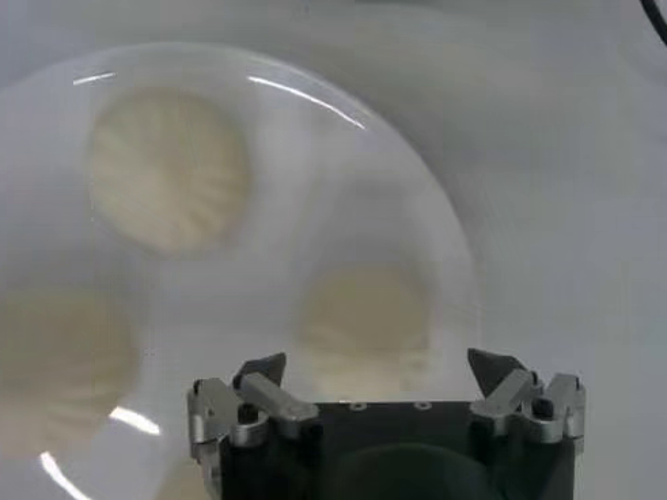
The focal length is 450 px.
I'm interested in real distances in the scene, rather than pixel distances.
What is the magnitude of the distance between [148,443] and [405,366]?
0.152 metres

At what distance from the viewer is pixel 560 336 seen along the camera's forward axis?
0.304 metres

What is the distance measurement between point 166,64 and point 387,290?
17.2 cm

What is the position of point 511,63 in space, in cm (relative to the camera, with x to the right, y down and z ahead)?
(12.2, -12.8, 30.0)

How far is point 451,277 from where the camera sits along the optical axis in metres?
0.266

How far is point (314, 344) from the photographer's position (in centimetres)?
26.8

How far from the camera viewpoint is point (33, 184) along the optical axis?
9.18 inches

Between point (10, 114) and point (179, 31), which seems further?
point (179, 31)

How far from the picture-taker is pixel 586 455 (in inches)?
12.05

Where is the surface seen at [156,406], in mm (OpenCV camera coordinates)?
(-98, 87, 252)

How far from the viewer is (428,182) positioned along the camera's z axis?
0.838ft

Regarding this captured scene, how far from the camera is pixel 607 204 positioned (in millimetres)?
312

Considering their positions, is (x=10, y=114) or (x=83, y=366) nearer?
(x=10, y=114)

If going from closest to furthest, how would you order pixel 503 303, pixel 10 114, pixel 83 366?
pixel 10 114
pixel 83 366
pixel 503 303

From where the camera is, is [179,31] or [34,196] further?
[179,31]

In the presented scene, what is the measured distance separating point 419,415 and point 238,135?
176 mm

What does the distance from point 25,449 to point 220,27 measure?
0.253 metres

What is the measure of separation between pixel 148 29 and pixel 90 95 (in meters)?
0.059

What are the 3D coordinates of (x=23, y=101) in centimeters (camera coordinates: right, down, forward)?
(-14.9, -7.2, 22.4)

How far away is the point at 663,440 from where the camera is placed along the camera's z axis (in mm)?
318

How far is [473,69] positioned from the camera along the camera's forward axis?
29.5 centimetres

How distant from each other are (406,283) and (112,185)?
0.566ft

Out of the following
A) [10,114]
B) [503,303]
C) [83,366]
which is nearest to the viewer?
[10,114]
